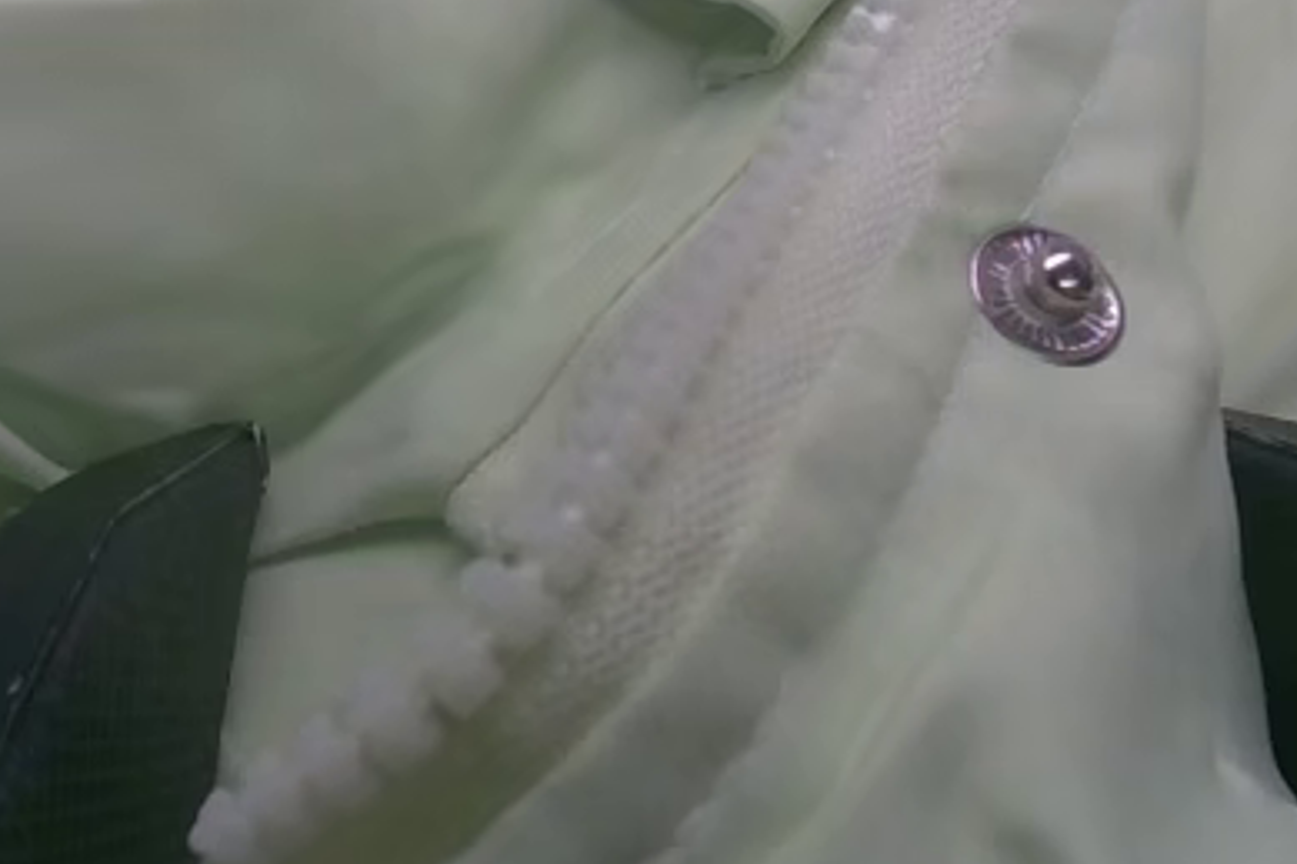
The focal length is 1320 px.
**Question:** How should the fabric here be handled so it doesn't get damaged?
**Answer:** Grip it gently and move it slowly, so the thin cloth doesn't snag or get pulled hard.

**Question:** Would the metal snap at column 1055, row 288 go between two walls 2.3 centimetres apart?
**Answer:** Yes

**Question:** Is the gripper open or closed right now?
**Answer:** The gripper looks open, with its two dark fingers well apart on opposite sides of the view.

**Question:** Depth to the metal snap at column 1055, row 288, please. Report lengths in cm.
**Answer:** 8.1 centimetres

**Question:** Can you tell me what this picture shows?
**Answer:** It shows a close-up of a pale green garment with a whitish zipper and a round metal snap, with dark gripper fingers at the left and right edges.

